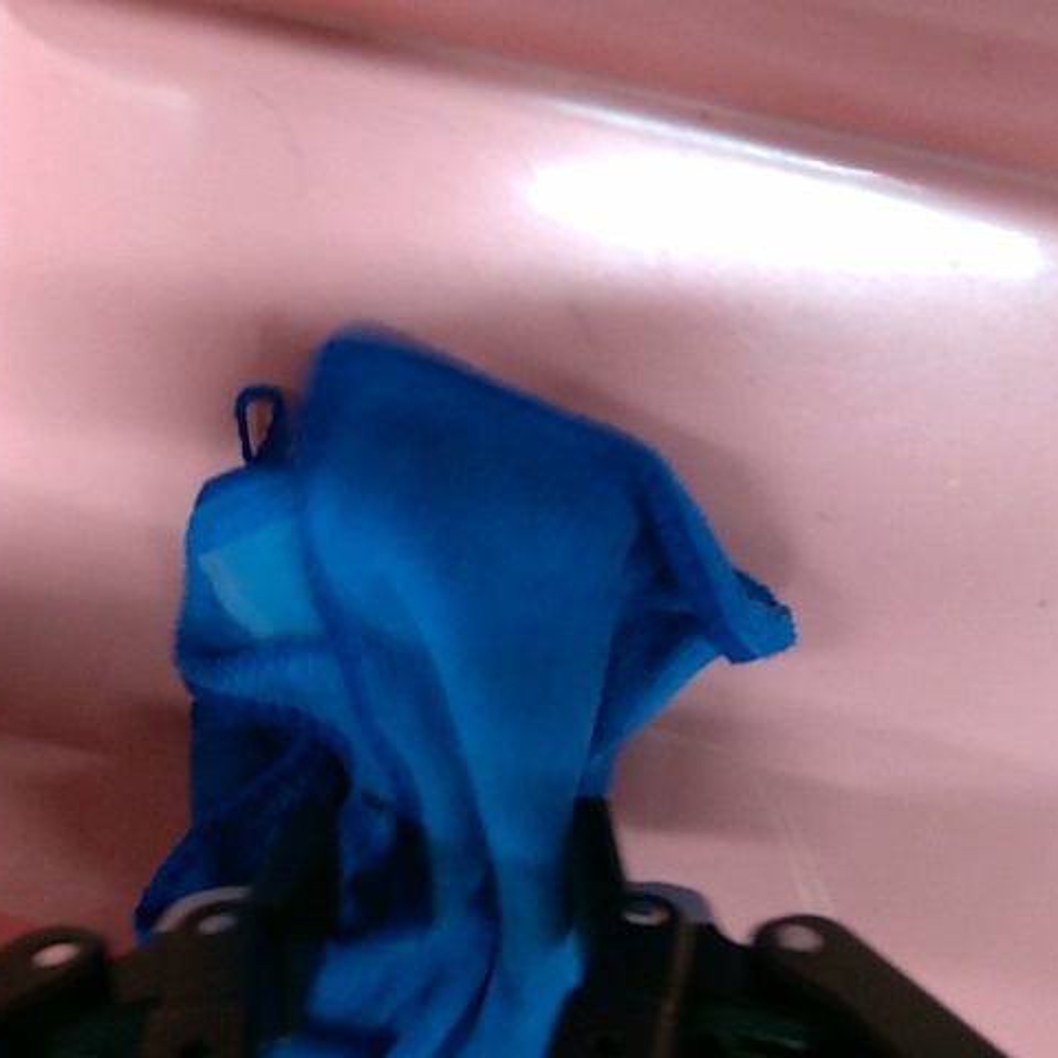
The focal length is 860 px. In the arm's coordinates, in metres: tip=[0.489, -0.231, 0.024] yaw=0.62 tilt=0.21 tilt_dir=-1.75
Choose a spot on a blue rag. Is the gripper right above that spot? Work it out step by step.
Blue rag: pixel (450, 585)
Spot straight below the gripper: (451, 843)
Gap right in the picture ≈ 0.004 m
Gap up in the picture ≈ 0.057 m
Picture right, in the arm's axes = (cos(yaw), sin(yaw)) = (cos(0.62), sin(0.62)) = (0.814, 0.581)
Picture up, in the arm's axes = (-sin(yaw), cos(yaw)) = (-0.581, 0.814)
Move = gap right * picture right + gap up * picture up = 0.004 * (0.814, 0.581) + 0.057 * (-0.581, 0.814) = (-0.030, 0.049) m
Goal = tip + move = (0.489, -0.231) + (-0.030, 0.049) = (0.459, -0.182) m
Length of the move = sqrt((-0.030)^2 + 0.049^2) = 0.057 m
Lined up (within 0.02 m)? 0.057 >= 0.02, so no
